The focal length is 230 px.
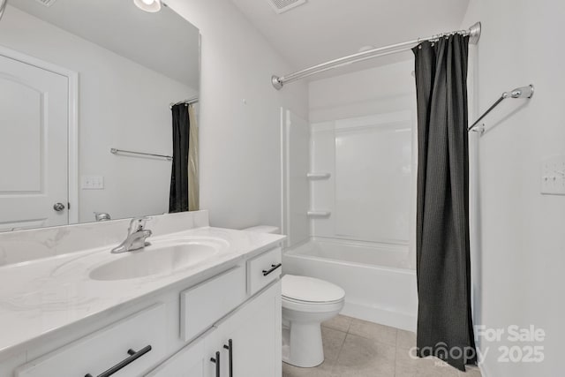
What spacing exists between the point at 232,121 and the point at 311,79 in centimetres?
163

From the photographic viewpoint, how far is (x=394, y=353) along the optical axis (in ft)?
5.04

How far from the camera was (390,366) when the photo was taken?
4.67ft

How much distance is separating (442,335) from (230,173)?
1745 millimetres

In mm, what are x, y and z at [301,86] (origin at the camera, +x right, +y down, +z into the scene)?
(228, -1228, 2766)

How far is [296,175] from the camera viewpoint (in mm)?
2588

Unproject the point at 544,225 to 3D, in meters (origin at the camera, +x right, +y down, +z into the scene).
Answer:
(0.84, 0.12, 0.74)

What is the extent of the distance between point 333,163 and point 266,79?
126 cm

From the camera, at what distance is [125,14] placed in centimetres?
109

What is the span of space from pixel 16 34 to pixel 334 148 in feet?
8.37

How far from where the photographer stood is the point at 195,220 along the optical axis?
53.4 inches

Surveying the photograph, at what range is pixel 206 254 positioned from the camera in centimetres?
101

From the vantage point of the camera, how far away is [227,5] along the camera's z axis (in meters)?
1.65

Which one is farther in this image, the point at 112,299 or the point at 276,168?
the point at 276,168

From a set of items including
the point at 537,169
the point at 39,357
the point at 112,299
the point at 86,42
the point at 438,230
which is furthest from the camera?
the point at 438,230

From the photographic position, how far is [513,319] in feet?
3.15

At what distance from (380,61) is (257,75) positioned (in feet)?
4.58

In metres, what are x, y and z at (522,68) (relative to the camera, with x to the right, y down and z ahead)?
(0.92, -0.46, 0.89)

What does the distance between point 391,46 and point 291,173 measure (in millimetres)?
1374

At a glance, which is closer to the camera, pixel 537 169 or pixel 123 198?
pixel 537 169

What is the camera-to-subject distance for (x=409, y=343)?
1.63 metres

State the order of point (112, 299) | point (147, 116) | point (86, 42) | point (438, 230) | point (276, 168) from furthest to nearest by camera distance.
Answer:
point (276, 168) → point (438, 230) → point (147, 116) → point (86, 42) → point (112, 299)

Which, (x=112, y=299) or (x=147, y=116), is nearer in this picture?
(x=112, y=299)
